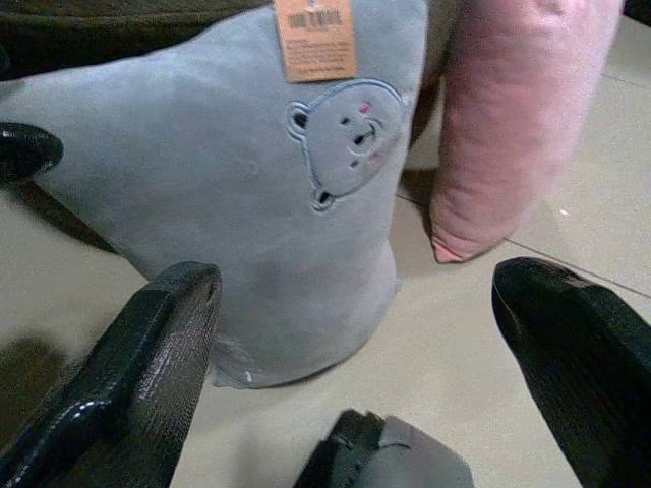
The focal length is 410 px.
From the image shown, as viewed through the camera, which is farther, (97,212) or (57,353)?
(57,353)

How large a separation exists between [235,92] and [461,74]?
29.6 centimetres

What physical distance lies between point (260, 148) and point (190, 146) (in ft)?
0.125

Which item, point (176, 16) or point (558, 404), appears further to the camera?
point (176, 16)

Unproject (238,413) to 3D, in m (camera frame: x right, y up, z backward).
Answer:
(-0.098, -0.198, -0.466)

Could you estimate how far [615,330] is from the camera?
0.211 ft

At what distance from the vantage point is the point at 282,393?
1.575ft

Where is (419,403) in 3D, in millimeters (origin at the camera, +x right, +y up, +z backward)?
(112, -193, -482)

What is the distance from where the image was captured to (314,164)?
251 millimetres

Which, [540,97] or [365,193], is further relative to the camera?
[540,97]

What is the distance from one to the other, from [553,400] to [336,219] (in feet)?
0.709

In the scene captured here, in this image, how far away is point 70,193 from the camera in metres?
0.231

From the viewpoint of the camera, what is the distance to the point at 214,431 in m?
0.455

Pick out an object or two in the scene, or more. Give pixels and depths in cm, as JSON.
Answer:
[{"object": "pink pillow", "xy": [519, 113], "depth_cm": 42.5}, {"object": "grey pillow", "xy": [265, 183], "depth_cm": 24.5}]

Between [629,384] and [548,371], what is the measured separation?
0.85 inches

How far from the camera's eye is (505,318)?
10.0 cm

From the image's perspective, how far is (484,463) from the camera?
0.447 metres

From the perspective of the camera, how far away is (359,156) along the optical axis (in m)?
0.269
